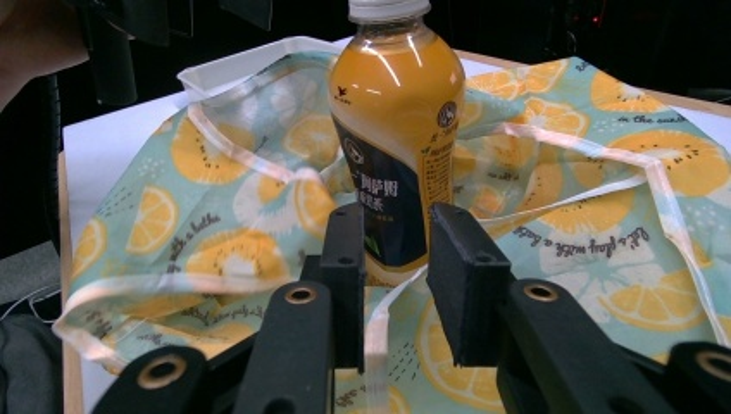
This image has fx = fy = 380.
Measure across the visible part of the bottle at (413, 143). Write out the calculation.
Physical size ≈ 4.9 cm
Edges: (340, 143), (454, 143)
Apparent size = 454 - 340 = 114 px
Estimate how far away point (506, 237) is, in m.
0.17
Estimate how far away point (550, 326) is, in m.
0.06
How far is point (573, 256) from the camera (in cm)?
15.6
